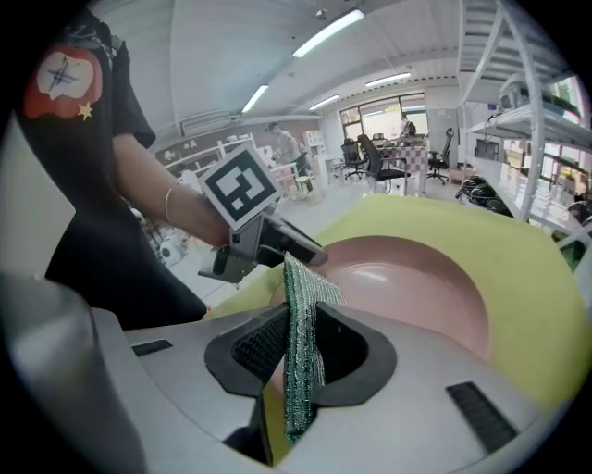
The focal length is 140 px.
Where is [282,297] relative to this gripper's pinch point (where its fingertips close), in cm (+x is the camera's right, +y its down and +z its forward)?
(-2.1, 3.0, 7.0)

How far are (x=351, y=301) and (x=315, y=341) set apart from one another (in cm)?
10.8

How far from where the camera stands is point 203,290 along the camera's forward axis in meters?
1.471

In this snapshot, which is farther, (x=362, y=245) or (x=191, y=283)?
(x=191, y=283)

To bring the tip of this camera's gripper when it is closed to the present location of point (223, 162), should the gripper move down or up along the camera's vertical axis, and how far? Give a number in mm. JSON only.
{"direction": "up", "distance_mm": 127}

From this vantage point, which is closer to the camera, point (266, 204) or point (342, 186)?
point (266, 204)

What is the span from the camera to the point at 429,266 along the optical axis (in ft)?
0.542

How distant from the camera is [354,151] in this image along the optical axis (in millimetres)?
3597

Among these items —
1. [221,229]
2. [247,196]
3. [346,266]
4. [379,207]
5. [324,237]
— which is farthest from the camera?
[379,207]

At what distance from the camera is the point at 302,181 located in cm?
242.0

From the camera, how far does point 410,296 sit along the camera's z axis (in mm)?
154

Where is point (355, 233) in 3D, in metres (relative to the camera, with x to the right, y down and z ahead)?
(0.120, -0.004, 0.308)

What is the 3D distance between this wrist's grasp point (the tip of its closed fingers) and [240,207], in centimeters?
10.1

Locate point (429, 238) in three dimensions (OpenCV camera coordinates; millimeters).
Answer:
(255, 6, 225)

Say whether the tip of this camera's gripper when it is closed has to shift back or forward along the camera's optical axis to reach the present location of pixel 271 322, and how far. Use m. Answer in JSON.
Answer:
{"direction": "back", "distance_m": 0.031}

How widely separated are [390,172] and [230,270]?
2.169m

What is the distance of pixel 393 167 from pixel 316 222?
1.529 meters

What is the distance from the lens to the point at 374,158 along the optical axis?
1.546 metres

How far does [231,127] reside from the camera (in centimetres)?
328.4

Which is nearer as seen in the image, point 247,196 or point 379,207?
point 247,196

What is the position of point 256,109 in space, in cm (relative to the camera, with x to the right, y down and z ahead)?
(-142.1, -381.5, 325.3)

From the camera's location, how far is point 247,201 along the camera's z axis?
0.130 meters

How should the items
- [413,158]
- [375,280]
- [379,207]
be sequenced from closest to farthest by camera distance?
[375,280], [379,207], [413,158]

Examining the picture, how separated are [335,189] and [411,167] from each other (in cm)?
192.6

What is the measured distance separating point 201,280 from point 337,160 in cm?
465.6

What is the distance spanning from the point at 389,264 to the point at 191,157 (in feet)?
15.122

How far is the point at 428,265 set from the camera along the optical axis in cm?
16.7
